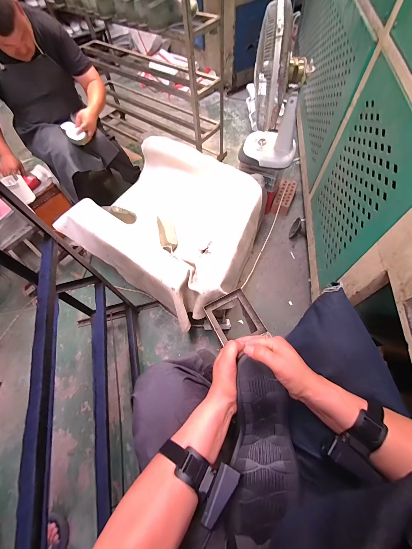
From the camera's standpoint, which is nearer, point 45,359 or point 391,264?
point 45,359

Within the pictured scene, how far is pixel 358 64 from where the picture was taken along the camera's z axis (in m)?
0.847

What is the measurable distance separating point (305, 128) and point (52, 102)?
149.7 cm

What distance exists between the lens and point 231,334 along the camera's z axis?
1.233 metres

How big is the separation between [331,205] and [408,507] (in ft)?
3.425

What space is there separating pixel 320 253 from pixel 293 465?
2.969ft

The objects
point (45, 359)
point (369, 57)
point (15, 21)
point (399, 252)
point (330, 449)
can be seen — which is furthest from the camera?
point (15, 21)

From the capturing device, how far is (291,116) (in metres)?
1.084

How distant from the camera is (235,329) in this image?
122.9 centimetres

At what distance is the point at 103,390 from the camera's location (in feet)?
2.457

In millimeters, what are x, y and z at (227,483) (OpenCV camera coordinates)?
(28, 281, 310)

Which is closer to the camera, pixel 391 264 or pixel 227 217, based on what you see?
pixel 391 264

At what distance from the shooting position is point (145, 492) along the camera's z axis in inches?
11.67

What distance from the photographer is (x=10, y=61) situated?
1.060 metres

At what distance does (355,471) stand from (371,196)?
72.1 cm

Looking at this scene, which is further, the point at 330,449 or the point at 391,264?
the point at 391,264

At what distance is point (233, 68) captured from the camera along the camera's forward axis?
2.029 m

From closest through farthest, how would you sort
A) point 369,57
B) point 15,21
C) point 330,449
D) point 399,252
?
point 330,449 < point 399,252 < point 369,57 < point 15,21

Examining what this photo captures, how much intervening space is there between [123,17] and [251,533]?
1.860 m

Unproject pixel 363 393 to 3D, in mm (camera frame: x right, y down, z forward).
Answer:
(240, 181, 351)

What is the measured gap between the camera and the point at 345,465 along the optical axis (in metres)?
0.303

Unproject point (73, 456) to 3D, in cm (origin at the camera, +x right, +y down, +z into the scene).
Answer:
(-56.5, 77.5, 98.4)

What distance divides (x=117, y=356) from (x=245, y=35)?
2563mm
